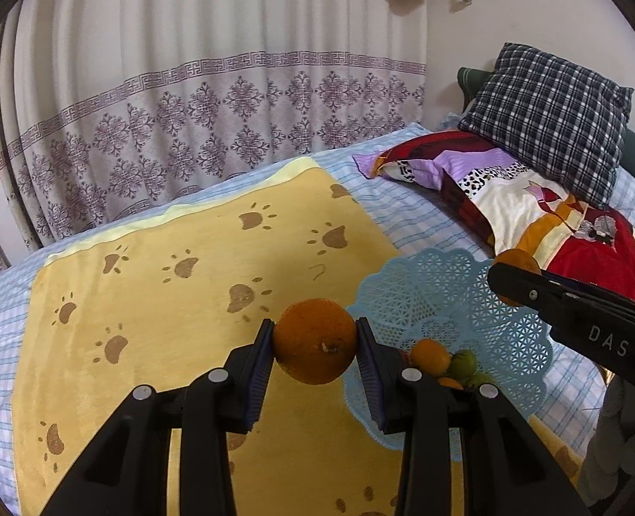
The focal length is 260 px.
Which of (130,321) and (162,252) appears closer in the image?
(130,321)

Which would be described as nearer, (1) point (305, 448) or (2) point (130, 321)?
(1) point (305, 448)

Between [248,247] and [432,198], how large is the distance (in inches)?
13.60

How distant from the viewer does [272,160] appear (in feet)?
2.588

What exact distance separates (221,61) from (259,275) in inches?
25.75

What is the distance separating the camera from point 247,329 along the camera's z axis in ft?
0.905

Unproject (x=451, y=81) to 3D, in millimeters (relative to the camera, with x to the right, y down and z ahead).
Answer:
(513, -670, 734)

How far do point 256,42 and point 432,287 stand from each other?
754 millimetres

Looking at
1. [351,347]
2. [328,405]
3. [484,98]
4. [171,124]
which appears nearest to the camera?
[351,347]

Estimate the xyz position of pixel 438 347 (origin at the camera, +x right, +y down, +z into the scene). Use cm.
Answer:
(11.3, 8.3, 21.6)

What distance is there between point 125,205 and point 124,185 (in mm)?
70

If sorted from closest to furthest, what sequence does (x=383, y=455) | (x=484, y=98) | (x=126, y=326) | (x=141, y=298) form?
(x=383, y=455), (x=126, y=326), (x=141, y=298), (x=484, y=98)

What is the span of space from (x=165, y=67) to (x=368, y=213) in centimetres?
67.5

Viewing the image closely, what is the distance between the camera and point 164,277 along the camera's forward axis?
33.6cm

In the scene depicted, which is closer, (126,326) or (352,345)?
(352,345)

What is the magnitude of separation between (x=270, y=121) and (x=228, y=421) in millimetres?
805

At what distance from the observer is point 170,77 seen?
0.517m

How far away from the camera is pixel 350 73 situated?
0.739 m

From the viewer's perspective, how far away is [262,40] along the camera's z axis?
0.541m

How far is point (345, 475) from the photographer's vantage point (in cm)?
16.3

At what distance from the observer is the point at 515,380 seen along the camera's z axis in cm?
18.2

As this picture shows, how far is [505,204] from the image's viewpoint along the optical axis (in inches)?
12.71

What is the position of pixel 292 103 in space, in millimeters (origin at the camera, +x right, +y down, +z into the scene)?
(-79, -501, 744)
